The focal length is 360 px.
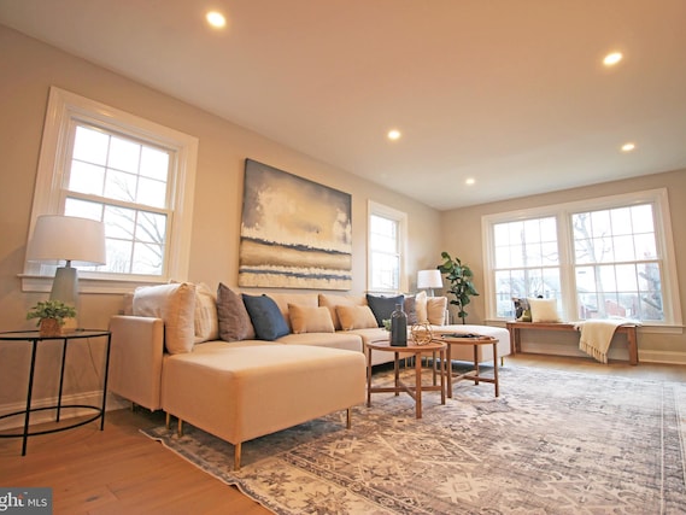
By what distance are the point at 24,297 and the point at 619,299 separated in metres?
6.65

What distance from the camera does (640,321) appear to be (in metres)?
4.87

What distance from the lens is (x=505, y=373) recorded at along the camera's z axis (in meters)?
3.88

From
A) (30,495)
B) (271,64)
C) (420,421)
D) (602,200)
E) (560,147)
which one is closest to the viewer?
(30,495)

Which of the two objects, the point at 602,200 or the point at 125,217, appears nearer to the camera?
the point at 125,217

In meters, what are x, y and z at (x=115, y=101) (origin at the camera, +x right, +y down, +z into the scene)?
(-1.75, -1.20, 2.83)

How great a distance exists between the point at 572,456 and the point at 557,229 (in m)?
4.80

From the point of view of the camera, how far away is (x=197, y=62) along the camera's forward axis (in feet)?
8.90

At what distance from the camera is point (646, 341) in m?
4.77

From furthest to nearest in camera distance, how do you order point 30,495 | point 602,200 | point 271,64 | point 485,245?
point 485,245
point 602,200
point 271,64
point 30,495

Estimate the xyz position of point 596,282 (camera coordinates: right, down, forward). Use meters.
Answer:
(3.82, 0.38, 5.29)

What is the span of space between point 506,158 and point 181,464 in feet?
14.7

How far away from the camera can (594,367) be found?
4.30 meters

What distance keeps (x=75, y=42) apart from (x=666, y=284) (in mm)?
6855

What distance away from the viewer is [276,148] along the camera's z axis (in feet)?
13.2

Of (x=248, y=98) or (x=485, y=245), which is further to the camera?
(x=485, y=245)

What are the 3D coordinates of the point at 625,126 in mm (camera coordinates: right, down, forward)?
(2857, -1329, 3538)

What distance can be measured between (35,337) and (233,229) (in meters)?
1.79

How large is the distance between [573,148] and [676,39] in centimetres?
179

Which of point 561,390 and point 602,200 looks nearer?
point 561,390

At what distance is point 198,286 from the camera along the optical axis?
293 cm

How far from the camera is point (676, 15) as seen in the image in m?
2.17

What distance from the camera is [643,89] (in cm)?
293
